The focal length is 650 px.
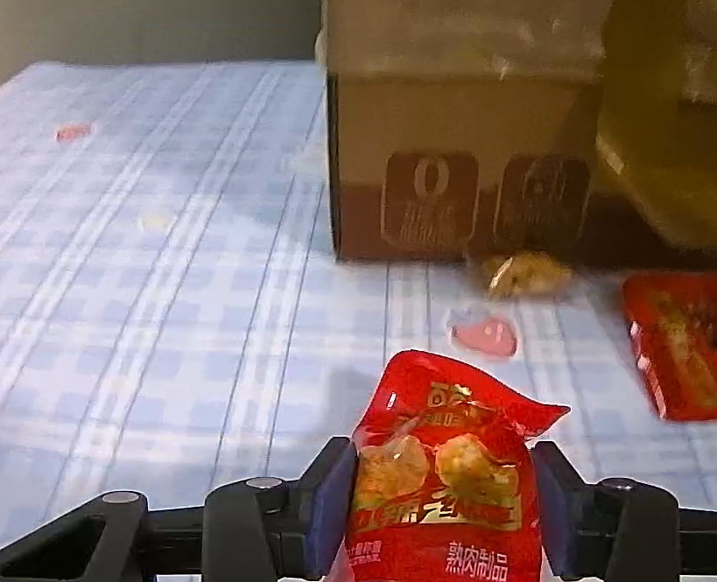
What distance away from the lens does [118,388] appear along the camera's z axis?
0.206 metres

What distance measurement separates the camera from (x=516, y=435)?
14.7cm

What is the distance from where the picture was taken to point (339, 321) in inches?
9.28

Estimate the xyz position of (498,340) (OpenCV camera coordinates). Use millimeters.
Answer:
(49, 18, 228)

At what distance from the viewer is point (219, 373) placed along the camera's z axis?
21.3 centimetres

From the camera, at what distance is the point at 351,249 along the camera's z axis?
25.5 cm

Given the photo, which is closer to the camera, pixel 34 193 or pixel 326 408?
pixel 326 408

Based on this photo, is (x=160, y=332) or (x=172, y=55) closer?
(x=160, y=332)

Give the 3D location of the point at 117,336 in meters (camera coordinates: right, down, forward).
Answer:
(-0.087, 0.016, 0.226)

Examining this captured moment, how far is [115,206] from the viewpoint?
11.80 inches

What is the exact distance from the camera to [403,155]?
0.231 m

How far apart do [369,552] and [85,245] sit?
0.201m

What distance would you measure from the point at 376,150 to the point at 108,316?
11.6cm

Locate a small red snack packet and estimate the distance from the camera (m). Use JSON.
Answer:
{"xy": [445, 495], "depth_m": 0.136}

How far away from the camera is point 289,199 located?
0.306 meters

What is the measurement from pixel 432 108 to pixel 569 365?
0.331ft

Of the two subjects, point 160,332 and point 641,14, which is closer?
point 641,14

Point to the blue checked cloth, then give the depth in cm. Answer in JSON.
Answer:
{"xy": [59, 276], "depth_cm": 25.3}

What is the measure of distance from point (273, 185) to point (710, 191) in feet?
0.657
